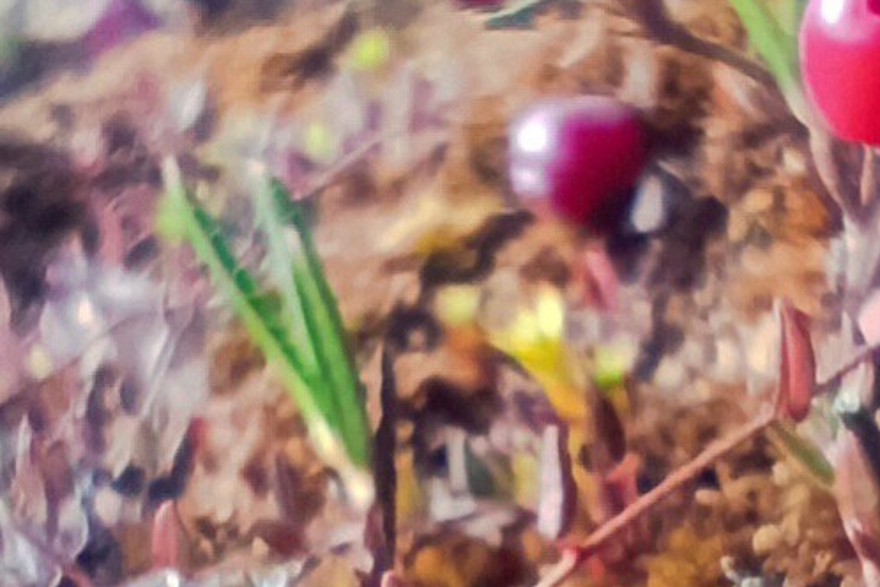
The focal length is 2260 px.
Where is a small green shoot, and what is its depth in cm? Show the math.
Pixel: (283, 310)
Opposite edges: (174, 168), (368, 471)
Apparent size = √((368 - 174)² + (471 - 168)²) = 360 px
Actual size ≈ 2.1 cm
Depth = focal length · actual size / apparent size = 2260 · 2.1 / 360 = 13.2 cm
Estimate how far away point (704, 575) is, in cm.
12.6
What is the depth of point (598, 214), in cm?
15.9
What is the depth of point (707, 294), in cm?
14.9
